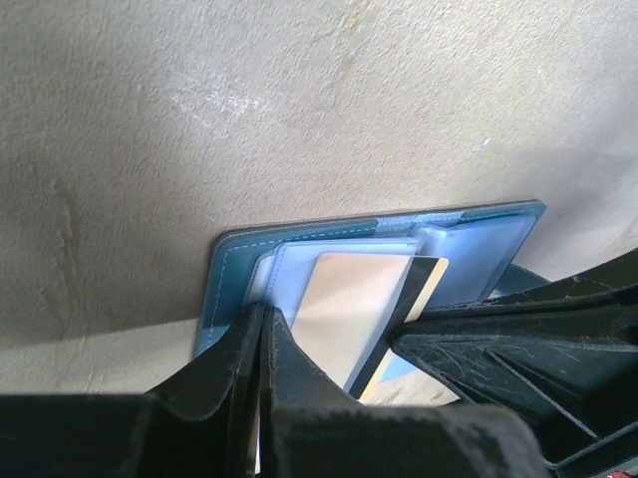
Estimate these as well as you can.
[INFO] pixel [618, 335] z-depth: 15 centimeters.
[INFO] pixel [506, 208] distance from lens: 19 centimeters.
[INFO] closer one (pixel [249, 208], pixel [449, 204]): Pixel [249, 208].
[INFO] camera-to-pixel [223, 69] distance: 9 centimeters.
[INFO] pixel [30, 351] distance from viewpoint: 11 centimeters.
